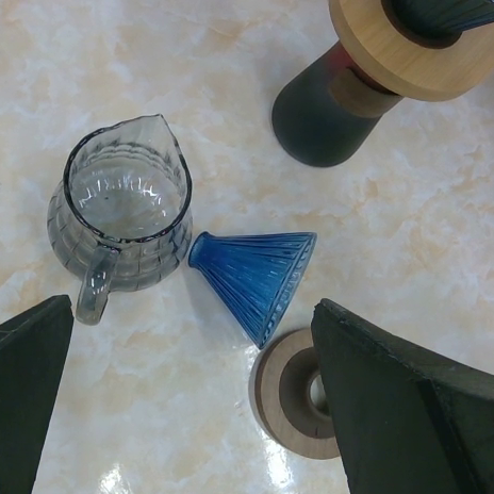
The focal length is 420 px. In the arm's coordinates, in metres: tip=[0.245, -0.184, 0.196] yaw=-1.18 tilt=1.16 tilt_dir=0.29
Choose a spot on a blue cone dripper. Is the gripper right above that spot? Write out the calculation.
Blue cone dripper: at (256, 272)
Going straight down, the gripper lands at: (137, 345)
Offset right in the image ≈ 0.075 m
Offset up in the image ≈ 0.047 m
Image right, in the arm's axes = (cos(yaw), sin(yaw)) = (cos(-1.18), sin(-1.18)) = (0.381, -0.925)
Image up, in the arm's axes = (-sin(yaw), cos(yaw)) = (0.925, 0.381)
Move = offset right × image right + offset up × image up = 0.075 × (0.381, -0.925) + 0.047 × (0.925, 0.381) = (0.072, -0.051) m
New position = tip + move = (0.245, -0.184) + (0.072, -0.051) = (0.317, -0.235) m
Length of the move = √(0.072² + (-0.051)²) = 0.088 m
Lined up (within 0.02 m)? 0.088 ≥ 0.02, so no
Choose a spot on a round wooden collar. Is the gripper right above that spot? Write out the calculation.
Round wooden collar: at (416, 71)
Going straight down, the gripper lands at: (137, 345)
Offset right in the image ≈ 0.148 m
Offset up in the image ≈ 0.155 m
Image right, in the arm's axes = (cos(yaw), sin(yaw)) = (cos(-1.18), sin(-1.18)) = (0.381, -0.925)
Image up, in the arm's axes = (-sin(yaw), cos(yaw)) = (0.925, 0.381)
Move = offset right × image right + offset up × image up = 0.148 × (0.381, -0.925) + 0.155 × (0.925, 0.381) = (0.200, -0.078) m
New position = tip + move = (0.245, -0.184) + (0.200, -0.078) = (0.445, -0.262) m
Length of the move = √(0.200² + (-0.078)²) = 0.215 m
Lined up (within 0.02 m)? 0.215 ≥ 0.02, so no
